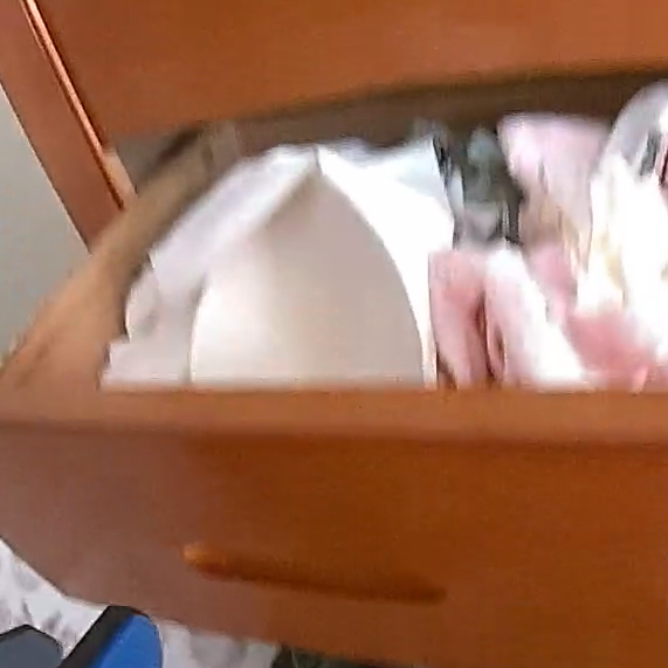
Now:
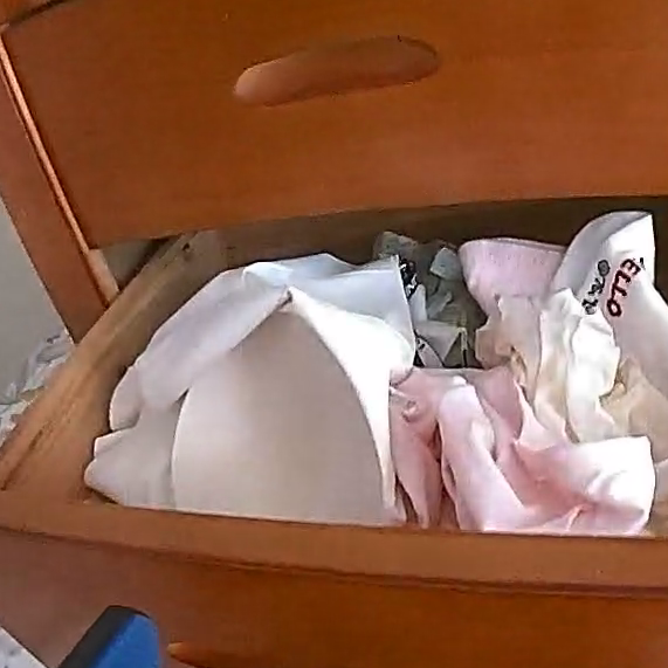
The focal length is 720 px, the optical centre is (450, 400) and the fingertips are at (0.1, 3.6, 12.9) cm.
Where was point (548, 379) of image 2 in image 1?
[601, 247]
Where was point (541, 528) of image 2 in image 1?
[605, 389]
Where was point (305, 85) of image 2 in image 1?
out of view
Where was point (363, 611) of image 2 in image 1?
[403, 489]
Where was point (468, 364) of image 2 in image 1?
[511, 244]
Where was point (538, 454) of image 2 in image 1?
[597, 319]
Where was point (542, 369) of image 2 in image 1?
[595, 237]
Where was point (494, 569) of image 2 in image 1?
[558, 425]
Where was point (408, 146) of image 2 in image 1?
[441, 17]
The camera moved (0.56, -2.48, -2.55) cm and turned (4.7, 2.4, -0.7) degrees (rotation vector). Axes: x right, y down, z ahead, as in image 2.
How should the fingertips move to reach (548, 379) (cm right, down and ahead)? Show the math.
Same point in image 1: (601, 247)
Lens distortion: small
With the camera's turn undone = (601, 247) rotated by (-4.7, -2.4, 0.7) degrees = (569, 310)
Shift in y = 310 - 379 = -69 px
Pixels from centre = 310 - 400 = -90 px
Depth = (focal length · move down - pixels from centre · move ahead) / shift = (720 · (-2.48) - (-90) · (-2.55)) / (-69) = (-1785.6 - 229.5) / (-69) = -2015.1 / (-69) = 29.2 cm
Right of the camera = (x - centre x) · depth / focal length = (548 - 450) · 29.2 / 720 = 4.0 cm
Down from the camera = (y - centre y) · depth / focal length = (379 - 400) · 29.2 / 720 = -0.9 cm
Offset = (right, down, depth) - fingertips = (4.0, -0.9, 29.2) - (0.1, 3.6, 12.9) = (3.9, -4.5, 16.3) cm
Would the fingertips close on that exact spot? no
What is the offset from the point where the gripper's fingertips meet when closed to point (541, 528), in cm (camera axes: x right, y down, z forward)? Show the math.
Same point in image 1: (605, 389)
Lens distortion: small
With the camera's turn undone = (605, 389) rotated by (-4.7, -2.4, 0.7) degrees = (574, 450)
Shift in y = 450 - 528 = -78 px
Pixels from centre = 450 - 400 = 50 px
Depth = (focal length · move down - pixels from centre · move ahead) / shift = (720 · (-2.48) - 50 · (-2.55)) / (-78) = (-1785.6 - (-127.5)) / (-78) = -1658.1 / (-78) = 21.3 cm
Right of the camera = (x - centre x) · depth / focal length = (541 - 450) · 21.3 / 720 = 2.7 cm
Down from the camera = (y - centre y) · depth / focal length = (528 - 400) · 21.3 / 720 = 3.8 cm
Offset = (right, down, depth) - fingertips = (2.7, 3.8, 21.3) - (0.1, 3.6, 12.9) = (2.6, 0.2, 8.4) cm
Would the fingertips close on that exact spot? no
